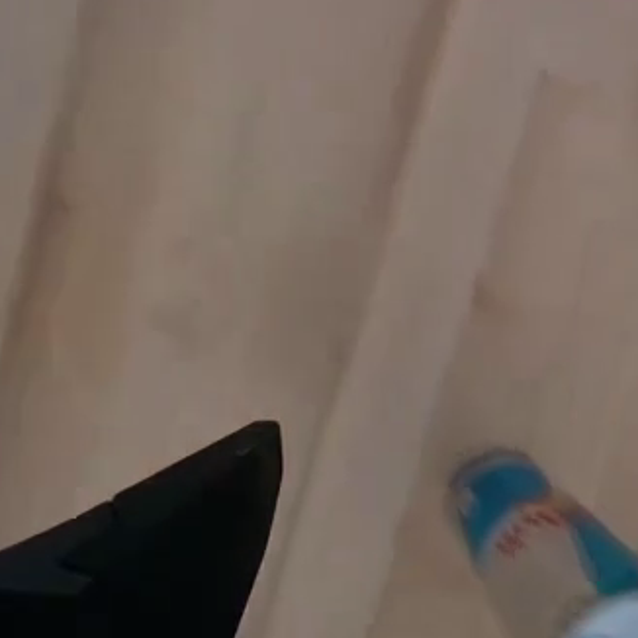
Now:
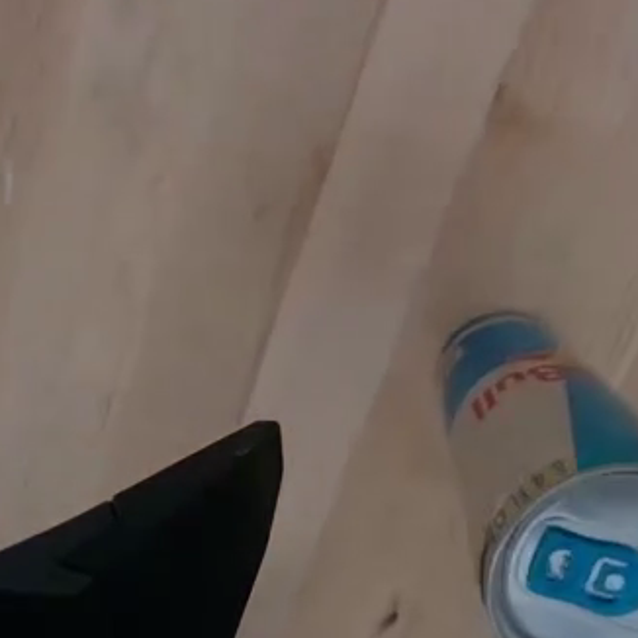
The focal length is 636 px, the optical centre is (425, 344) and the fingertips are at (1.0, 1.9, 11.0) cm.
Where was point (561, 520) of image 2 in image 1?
[592, 635]
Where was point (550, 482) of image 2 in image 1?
[578, 608]
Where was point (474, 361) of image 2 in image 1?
[486, 502]
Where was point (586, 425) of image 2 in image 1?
[599, 565]
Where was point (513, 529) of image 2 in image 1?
out of view
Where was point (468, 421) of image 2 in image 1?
[498, 561]
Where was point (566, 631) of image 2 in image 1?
out of view
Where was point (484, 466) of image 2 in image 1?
[522, 598]
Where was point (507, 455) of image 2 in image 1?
[541, 592]
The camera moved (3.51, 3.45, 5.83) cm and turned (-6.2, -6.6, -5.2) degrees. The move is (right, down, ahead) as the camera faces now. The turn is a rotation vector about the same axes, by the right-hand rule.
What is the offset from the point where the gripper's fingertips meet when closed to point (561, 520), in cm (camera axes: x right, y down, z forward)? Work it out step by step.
Match in image 1: (592, 635)
Lens distortion: small
With the camera's turn undone = (592, 635) rotated by (6.2, 6.6, 5.2) degrees = (639, 581)
Disparity in x = 639 - 561 = 78 px
Pixels from centre = 639 - 425 = 214 px
Depth = (focal length · move right - pixels from centre · move ahead) / disparity = (636 · 3.51 - 214 · 5.83) / 78 = (2232.36 - 1247.62) / 78 = 984.74 / 78 = 12.6 cm
Right of the camera = (x - centre x) · depth / focal length = (561 - 425) · 12.6 / 636 = 2.7 cm
Down from the camera = (y - centre y) · depth / focal length = (520 - 344) · 12.6 / 636 = 3.5 cm
From the fingertips = (right, down, depth) - fingertips = (2.7, 3.5, 12.6) - (1.0, 1.9, 11.0) = (1.7, 1.6, 1.6) cm
Would closing now pinch that exact spot? no
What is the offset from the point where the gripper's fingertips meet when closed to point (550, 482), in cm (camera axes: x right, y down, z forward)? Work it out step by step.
Match in image 1: (578, 608)
Lens distortion: small
With the camera's turn undone = (578, 608) rotated by (6.2, 6.6, 5.2) degrees = (629, 553)
Disparity in x = 629 - 550 = 79 px
Pixels from centre = 629 - 425 = 204 px
Depth = (focal length · move right - pixels from centre · move ahead) / disparity = (636 · 3.51 - 204 · 5.83) / 79 = (2232.36 - 1189.32) / 79 = 1043.04 / 79 = 13.2 cm
Right of the camera = (x - centre x) · depth / focal length = (550 - 425) · 13.2 / 636 = 2.6 cm
Down from the camera = (y - centre y) · depth / focal length = (482 - 344) · 13.2 / 636 = 2.9 cm
From the fingertips = (right, down, depth) - fingertips = (2.6, 2.9, 13.2) - (1.0, 1.9, 11.0) = (1.6, 1.0, 2.2) cm
Would closing now pinch that exact spot? no
